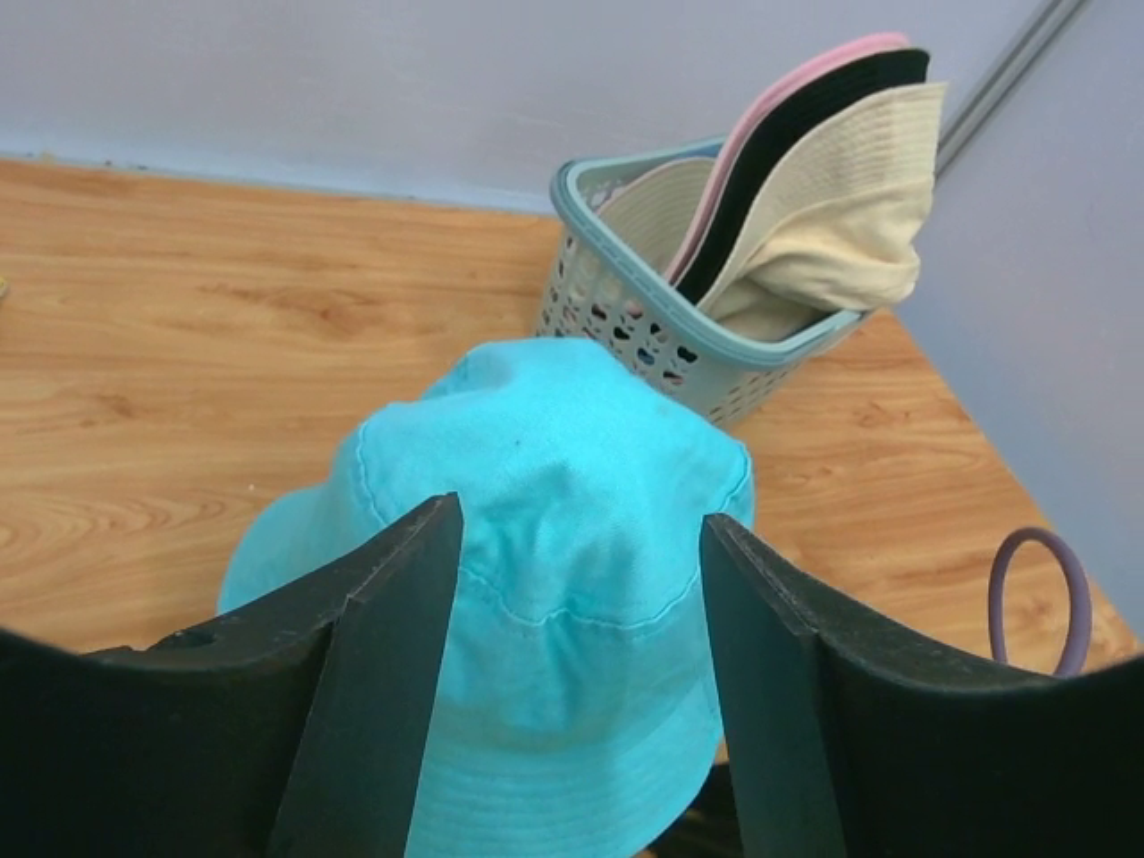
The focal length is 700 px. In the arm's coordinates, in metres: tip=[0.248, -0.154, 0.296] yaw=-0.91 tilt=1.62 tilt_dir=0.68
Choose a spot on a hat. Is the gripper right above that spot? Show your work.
Hat: at (578, 724)
Where the gripper would land: (464, 705)
Gap right in the image ~ 0.041 m
Gap up in the image ~ 0.002 m
Image right, in the arm's axes = (cos(yaw), sin(yaw)) = (cos(-0.91), sin(-0.91)) = (0.614, -0.790)
Image up, in the arm's axes = (-sin(yaw), cos(yaw)) = (0.790, 0.614)
Move = gap right * image right + gap up * image up = 0.041 * (0.614, -0.790) + 0.002 * (0.790, 0.614) = (0.027, -0.031) m
New position = tip + move = (0.248, -0.154) + (0.027, -0.031) = (0.275, -0.185) m
Length of the move = sqrt(0.027**2 + (-0.031)**2) = 0.041 m
Lined up (within 0.02 m)? 0.041 >= 0.02, so no
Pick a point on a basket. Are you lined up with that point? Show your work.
Basket: at (605, 294)
Where the gripper would land: (464, 705)
Gap right in the image ~ 0.059 m
Gap up in the image ~ 0.285 m
Image right, in the arm's axes = (cos(yaw), sin(yaw)) = (cos(-0.91), sin(-0.91)) = (0.614, -0.790)
Image up, in the arm's axes = (-sin(yaw), cos(yaw)) = (0.790, 0.614)
Move = gap right * image right + gap up * image up = 0.059 * (0.614, -0.790) + 0.285 * (0.790, 0.614) = (0.261, 0.128) m
New position = tip + move = (0.248, -0.154) + (0.261, 0.128) = (0.509, -0.026) m
Length of the move = sqrt(0.261**2 + 0.128**2) = 0.291 m
Lined up (within 0.02 m)? 0.291 >= 0.02, so no
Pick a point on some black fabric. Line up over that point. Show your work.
Black fabric: at (876, 72)
Where the gripper would land: (464, 705)
Gap right in the image ~ 0.171 m
Gap up in the image ~ 0.358 m
Image right, in the arm's axes = (cos(yaw), sin(yaw)) = (cos(-0.91), sin(-0.91)) = (0.614, -0.790)
Image up, in the arm's axes = (-sin(yaw), cos(yaw)) = (0.790, 0.614)
Move = gap right * image right + gap up * image up = 0.171 * (0.614, -0.790) + 0.358 * (0.790, 0.614) = (0.388, 0.085) m
New position = tip + move = (0.248, -0.154) + (0.388, 0.085) = (0.636, -0.069) m
Length of the move = sqrt(0.388**2 + 0.085**2) = 0.397 m
Lined up before moving (within 0.02 m)? 0.397 >= 0.02, so no
